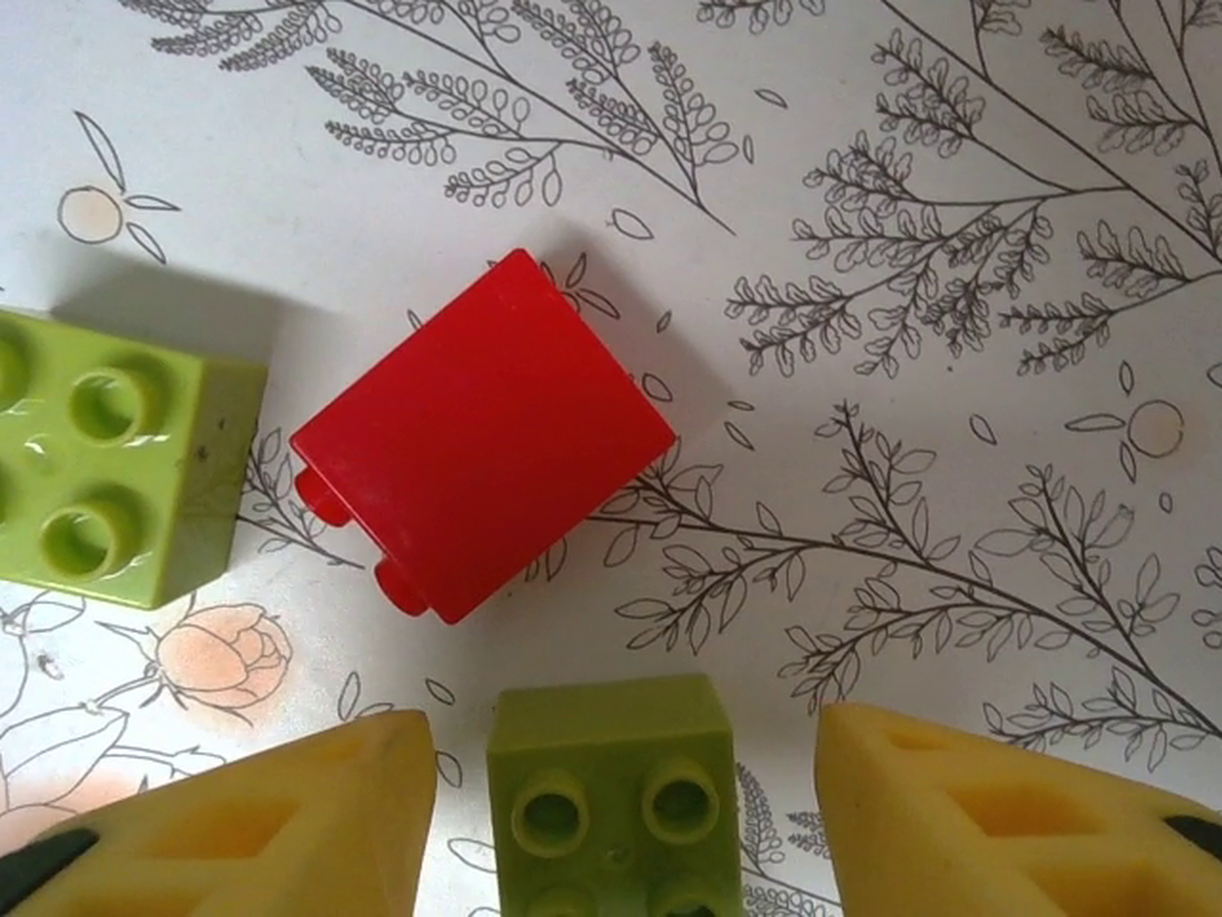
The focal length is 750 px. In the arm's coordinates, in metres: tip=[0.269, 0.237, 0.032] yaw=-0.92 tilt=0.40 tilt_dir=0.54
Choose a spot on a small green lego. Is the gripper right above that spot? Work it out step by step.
Small green lego: at (611, 793)
Spot straight below the gripper: (626, 742)
Offset right in the image ≈ -0.002 m
Offset up in the image ≈ -0.006 m
Image right, in the arm's axes = (cos(yaw), sin(yaw)) = (cos(-0.92), sin(-0.92)) = (0.606, -0.796)
Image up, in the arm's axes = (-sin(yaw), cos(yaw)) = (0.796, 0.606)
Move = offset right × image right + offset up × image up = -0.002 × (0.606, -0.796) + (-0.006) × (0.796, 0.606) = (-0.006, -0.002) m
Goal = tip + move = (0.269, 0.237) + (-0.006, -0.002) = (0.263, 0.235) m
Length of the move = √((-0.006)² + (-0.002)²) = 0.006 m
Lined up (within 0.02 m)? 0.006 < 0.02, so yes
